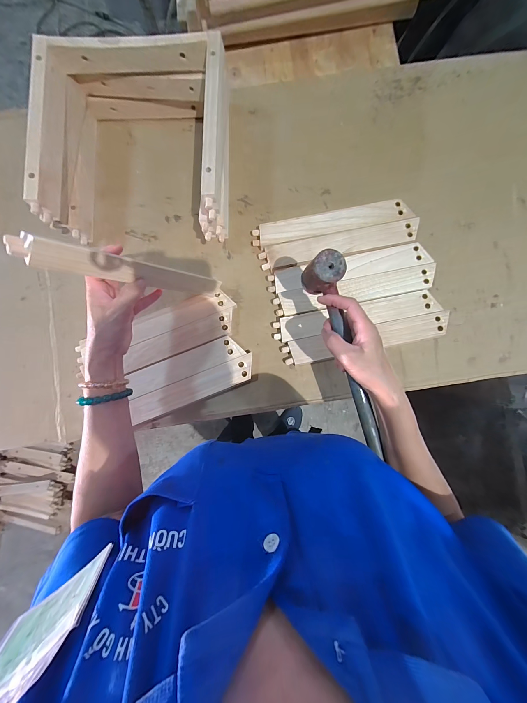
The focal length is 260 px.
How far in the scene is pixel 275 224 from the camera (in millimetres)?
484

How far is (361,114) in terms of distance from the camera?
52.8 cm

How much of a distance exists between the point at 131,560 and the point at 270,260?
45.0 centimetres

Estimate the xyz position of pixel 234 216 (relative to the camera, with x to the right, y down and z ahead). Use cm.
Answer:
(-5.8, -26.5, 50.8)

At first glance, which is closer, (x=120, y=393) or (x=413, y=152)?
(x=120, y=393)

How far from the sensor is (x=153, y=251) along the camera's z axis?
1.652 feet

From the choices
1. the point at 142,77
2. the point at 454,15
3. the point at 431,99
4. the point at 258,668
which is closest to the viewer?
the point at 258,668

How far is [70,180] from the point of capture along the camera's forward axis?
0.465 metres

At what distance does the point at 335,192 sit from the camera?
516 millimetres

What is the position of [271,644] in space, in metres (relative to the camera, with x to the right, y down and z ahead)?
(0.004, 0.156, 0.138)

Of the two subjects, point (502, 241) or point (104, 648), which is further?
point (502, 241)

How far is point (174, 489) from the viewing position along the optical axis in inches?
8.45

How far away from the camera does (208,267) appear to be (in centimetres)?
50.1

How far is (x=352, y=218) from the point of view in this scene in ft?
1.568

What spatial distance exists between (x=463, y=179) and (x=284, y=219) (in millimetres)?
366

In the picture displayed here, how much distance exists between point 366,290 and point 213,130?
34.7cm

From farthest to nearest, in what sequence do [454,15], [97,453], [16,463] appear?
1. [16,463]
2. [454,15]
3. [97,453]

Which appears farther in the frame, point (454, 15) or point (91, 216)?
point (454, 15)

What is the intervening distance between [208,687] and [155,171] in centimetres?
68.6

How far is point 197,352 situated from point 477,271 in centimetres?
53.6

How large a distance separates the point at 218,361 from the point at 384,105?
2.032 feet

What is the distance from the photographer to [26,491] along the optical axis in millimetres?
1132

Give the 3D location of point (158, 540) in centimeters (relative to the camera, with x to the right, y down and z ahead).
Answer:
(-7.5, 13.5, 18.5)
